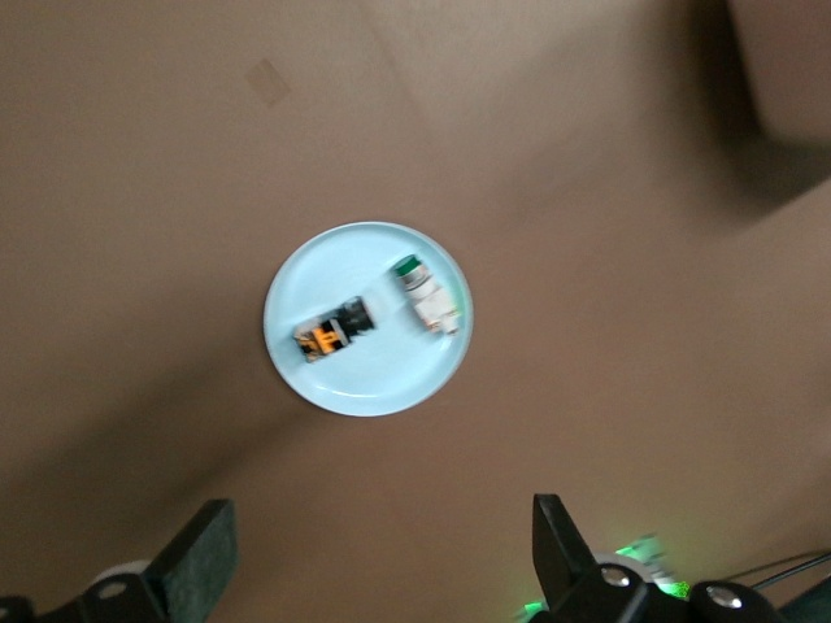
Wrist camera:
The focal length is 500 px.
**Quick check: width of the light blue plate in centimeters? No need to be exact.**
19 centimetres

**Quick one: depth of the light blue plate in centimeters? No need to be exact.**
49 centimetres

